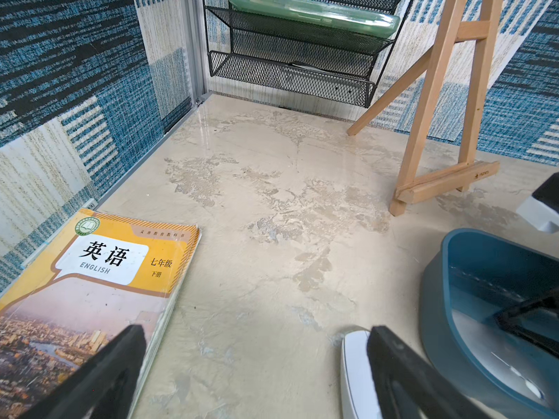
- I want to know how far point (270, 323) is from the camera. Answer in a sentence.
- From the lens, point (270, 323) is about 25.6 cm away.
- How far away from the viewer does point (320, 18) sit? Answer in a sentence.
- The estimated depth of point (320, 18) from the camera is 37.1 cm.
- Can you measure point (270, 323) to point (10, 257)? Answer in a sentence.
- The distance from point (270, 323) to point (10, 257) is 33.9 cm.
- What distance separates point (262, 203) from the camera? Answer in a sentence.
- The distance from the camera to point (262, 203) comes out to 36.1 cm.
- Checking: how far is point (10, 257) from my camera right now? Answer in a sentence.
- The z-distance from the camera to point (10, 257) is 27.1 cm.
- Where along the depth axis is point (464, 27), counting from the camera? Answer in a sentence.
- In this image, the depth of point (464, 27) is roughly 30.3 cm.
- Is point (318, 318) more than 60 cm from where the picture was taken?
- no
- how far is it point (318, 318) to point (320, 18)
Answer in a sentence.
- As the crow flies, point (318, 318) to point (320, 18) is 40.9 cm.
